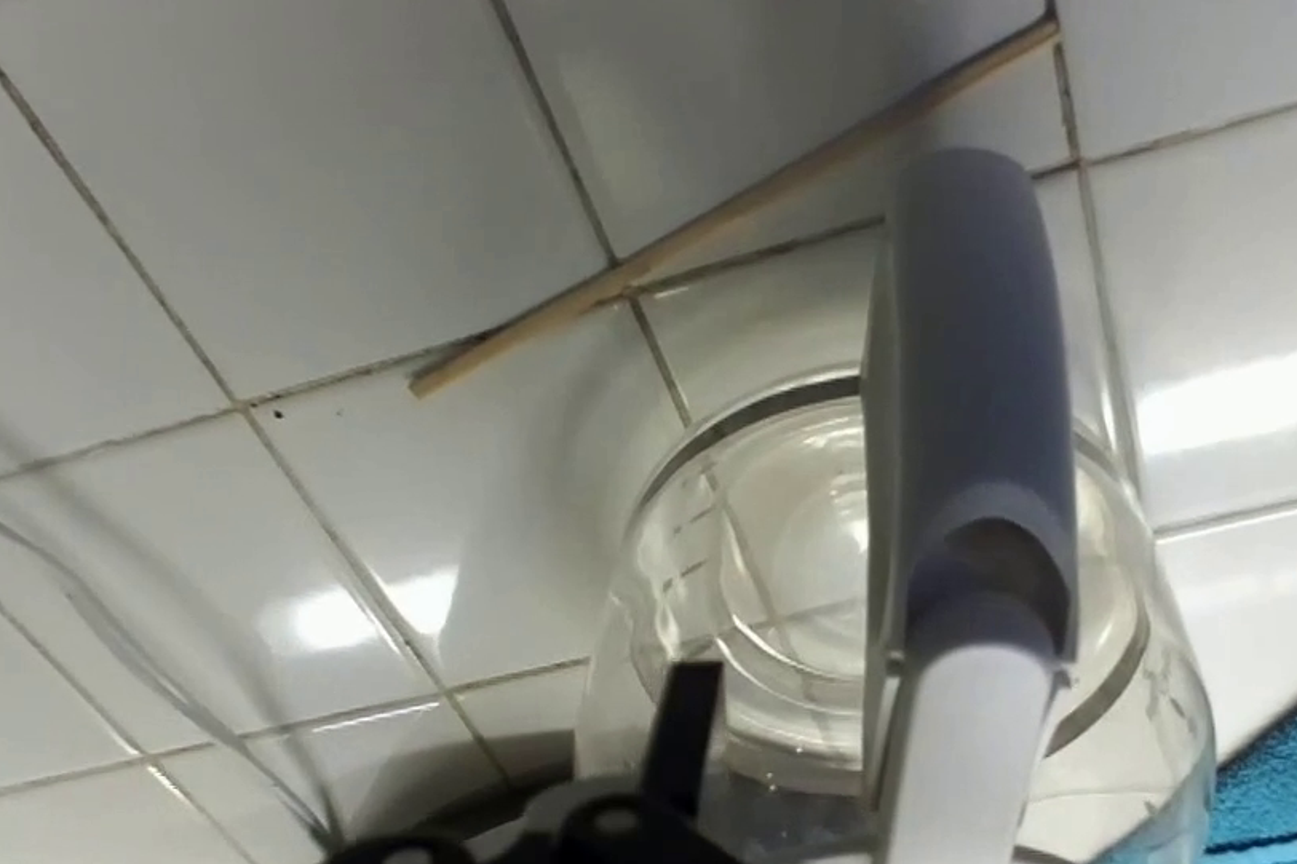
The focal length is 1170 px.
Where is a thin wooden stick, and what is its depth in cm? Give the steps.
Pixel: (550, 317)
Edges: (413, 393), (1058, 26)
Apparent span = √((1058 − 413)² + (393 − 26)²) = 742 px
True span ≈ 18.1 cm
Depth = focal length × true span ÷ apparent span = 1170 × 18.1 ÷ 742 = 28.5 cm
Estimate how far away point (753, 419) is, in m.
0.309
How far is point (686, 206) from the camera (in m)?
0.273
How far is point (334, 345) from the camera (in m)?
0.298
